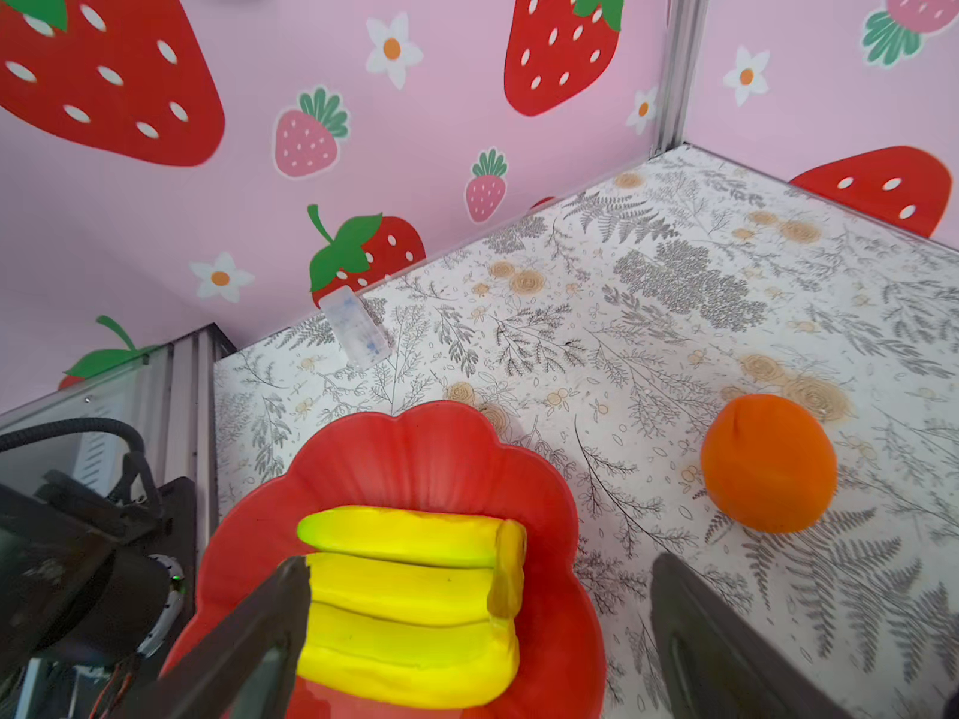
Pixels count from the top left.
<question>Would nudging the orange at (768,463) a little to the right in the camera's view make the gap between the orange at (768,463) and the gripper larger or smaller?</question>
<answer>larger</answer>
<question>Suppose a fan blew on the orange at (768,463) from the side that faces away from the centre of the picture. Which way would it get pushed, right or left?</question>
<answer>left</answer>
